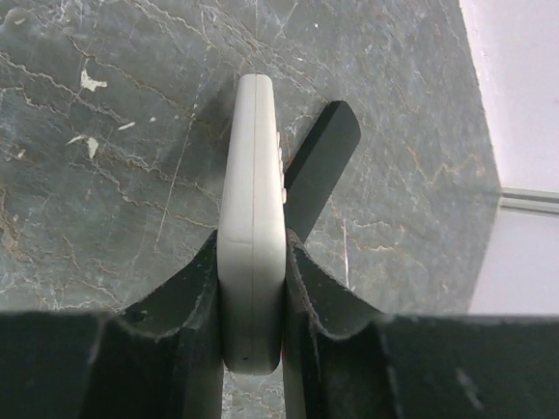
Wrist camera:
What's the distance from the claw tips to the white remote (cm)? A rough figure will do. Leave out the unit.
5
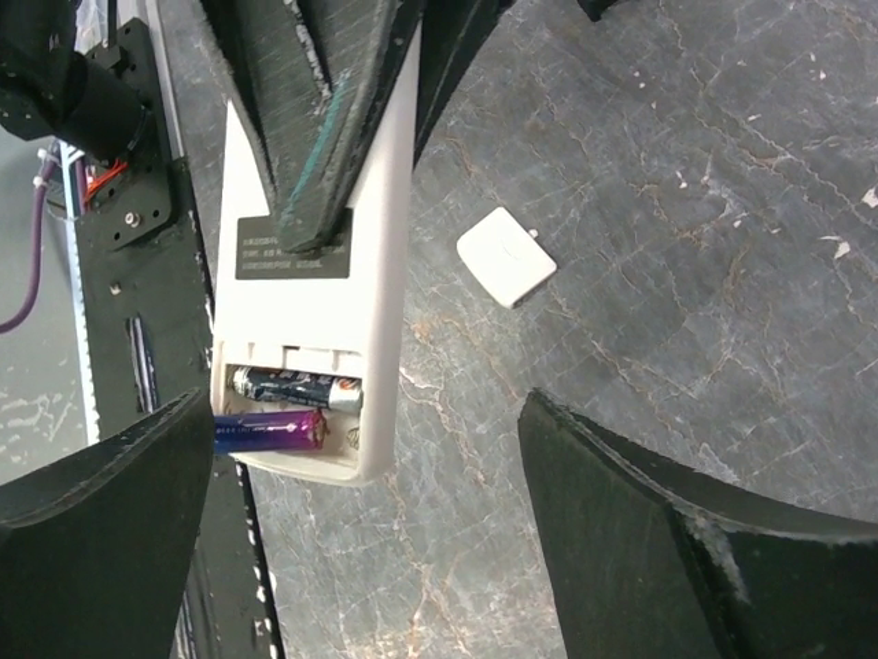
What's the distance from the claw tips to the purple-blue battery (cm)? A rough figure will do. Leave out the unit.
3
